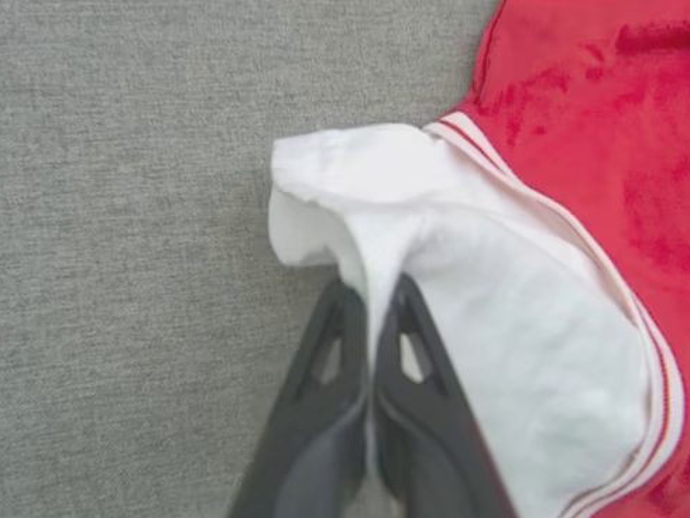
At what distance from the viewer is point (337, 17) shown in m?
0.22

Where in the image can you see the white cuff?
(415, 215)

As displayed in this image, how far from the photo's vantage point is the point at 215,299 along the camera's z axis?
0.631 feet

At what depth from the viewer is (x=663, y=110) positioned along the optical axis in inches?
9.39

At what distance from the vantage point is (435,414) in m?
0.08

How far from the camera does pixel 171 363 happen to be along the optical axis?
18.6 cm

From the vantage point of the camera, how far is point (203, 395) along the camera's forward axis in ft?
0.61

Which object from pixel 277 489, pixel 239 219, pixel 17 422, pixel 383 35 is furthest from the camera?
pixel 383 35

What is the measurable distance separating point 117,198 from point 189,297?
0.03 m

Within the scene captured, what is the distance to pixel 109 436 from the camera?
0.18 metres

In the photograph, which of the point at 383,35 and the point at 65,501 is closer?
the point at 65,501

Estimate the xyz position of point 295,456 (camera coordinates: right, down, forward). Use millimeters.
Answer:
(-5, 21, 73)

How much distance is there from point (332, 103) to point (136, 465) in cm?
11.9

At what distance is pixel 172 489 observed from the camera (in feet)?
0.60

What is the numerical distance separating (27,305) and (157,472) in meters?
0.06

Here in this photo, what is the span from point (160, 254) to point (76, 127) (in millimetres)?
43

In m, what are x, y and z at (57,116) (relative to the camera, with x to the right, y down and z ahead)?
(-0.081, -0.040, 0.192)

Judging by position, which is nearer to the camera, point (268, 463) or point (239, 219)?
point (268, 463)
